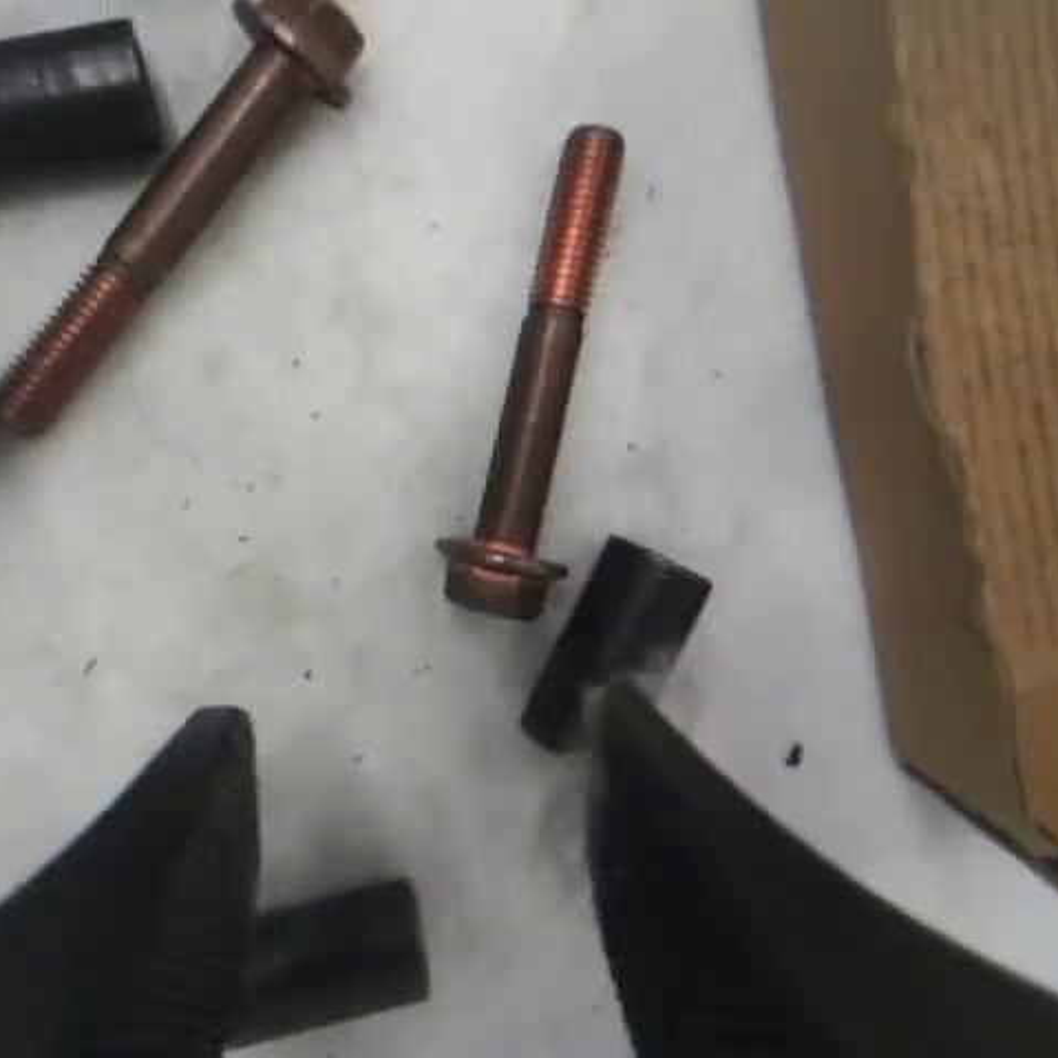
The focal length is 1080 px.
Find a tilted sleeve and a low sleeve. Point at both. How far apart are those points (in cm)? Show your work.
Tilted sleeve: at (612, 639), depth ≈ 17.5 cm
Low sleeve: at (339, 961), depth ≈ 17.4 cm
Difference in the image plane ≈ 6.8 cm
Depth difference = 17.5 - 17.4 = 0.1 cm
Straight-line distance = sqrt(difference in the image plane^2 + depth difference^2) = sqrt(6.8^2 + 0.1^2) = 6.8 cm
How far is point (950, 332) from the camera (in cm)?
19.1
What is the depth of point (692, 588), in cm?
17.5
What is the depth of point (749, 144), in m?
0.183
